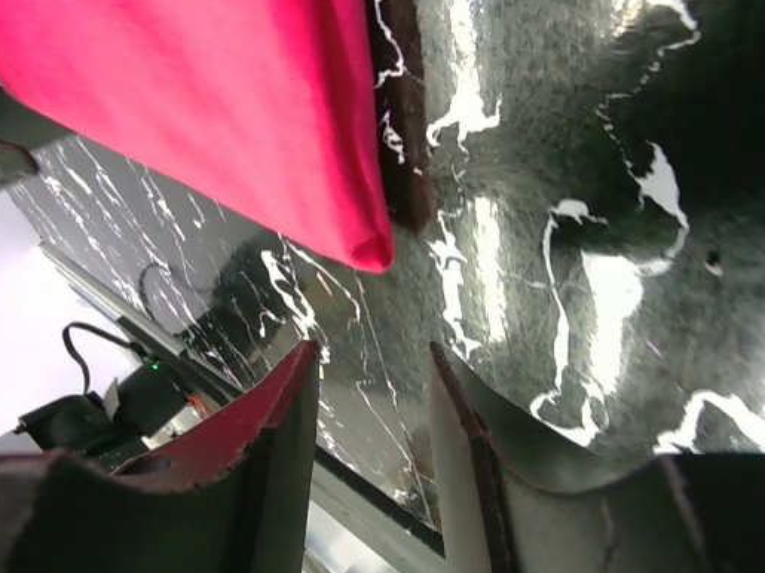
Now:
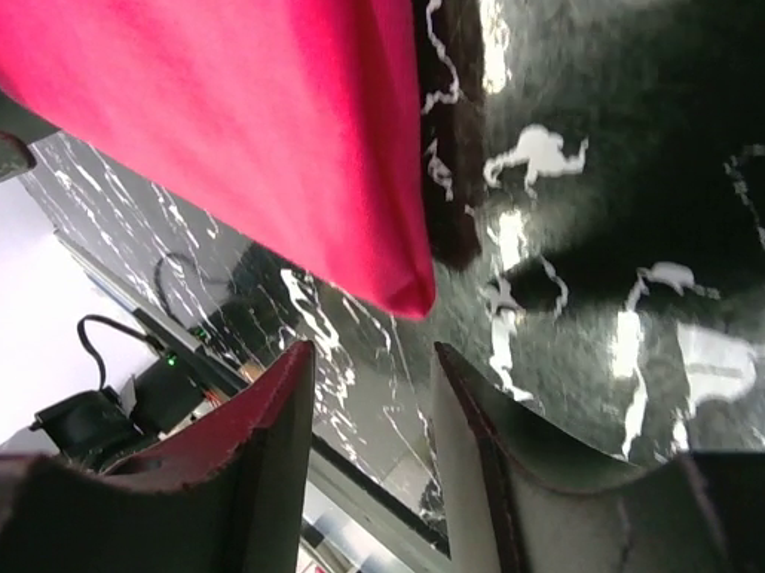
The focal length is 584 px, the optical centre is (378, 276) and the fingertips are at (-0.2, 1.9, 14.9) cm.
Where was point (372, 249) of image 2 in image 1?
[338, 206]
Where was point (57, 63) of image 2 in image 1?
[61, 61]
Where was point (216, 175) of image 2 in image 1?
[204, 152]
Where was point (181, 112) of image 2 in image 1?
[175, 96]
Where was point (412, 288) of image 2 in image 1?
[372, 242]
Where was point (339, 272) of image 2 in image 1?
[310, 231]
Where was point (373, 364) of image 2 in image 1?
[345, 337]
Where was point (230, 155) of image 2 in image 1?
[217, 132]
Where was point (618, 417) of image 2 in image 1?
[549, 352]
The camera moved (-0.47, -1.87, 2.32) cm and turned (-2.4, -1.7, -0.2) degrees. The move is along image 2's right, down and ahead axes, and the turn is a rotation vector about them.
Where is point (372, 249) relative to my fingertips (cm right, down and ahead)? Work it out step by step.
Same point in image 1: (338, 206)
Lens distortion: small
Without the rotation = (338, 206) rotated by (2.4, 1.7, 0.2) degrees = (355, 181)
Shift in y = 181 − 249 = -68 px
Pixels from centre = 181 − 276 = -95 px
Depth = (focal length × move down − pixels from centre × move ahead) ÷ shift = (584 × (-1.87) − (-95) × 2.32) ÷ (-68) = (-1092.08 − (-220.4)) ÷ (-68) = -871.68 ÷ (-68) = 12.8 cm
Right of the camera = (x − centre x) × depth ÷ focal length = (372 − 378) × 12.8 ÷ 584 = -0.1 cm
Down from the camera = (y − centre y) × depth ÷ focal length = (249 − 276) × 12.8 ÷ 584 = -0.6 cm
Offset = (right, down, depth) − fingertips = (-0.1, -0.6, 12.8) − (-0.2, 1.9, 14.9) = (0.1, -2.5, -2.1) cm
Between the fingers? no
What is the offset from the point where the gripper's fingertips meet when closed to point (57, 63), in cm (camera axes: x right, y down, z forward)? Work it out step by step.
Same point in image 1: (61, 61)
Lens distortion: small
Without the rotation = (61, 61) rotated by (2.4, 1.7, 0.2) degrees = (79, 35)
Shift in y = 35 − 63 = -28 px
Pixels from centre = 35 − 276 = -241 px
Depth = (focal length × move down − pixels from centre × move ahead) ÷ shift = (584 × (-1.87) − (-241) × 2.32) ÷ (-28) = (-1092.08 − (-559.12)) ÷ (-28) = -532.96 ÷ (-28) = 19.0 cm
Right of the camera ≈ -10.6 cm
Down from the camera ≈ -7.0 cm
Offset = (right, down, depth) − fingertips = (-10.6, -7.0, 19.0) − (-0.2, 1.9, 14.9) = (-10.4, -8.9, 4.1) cm
Between the fingers? no
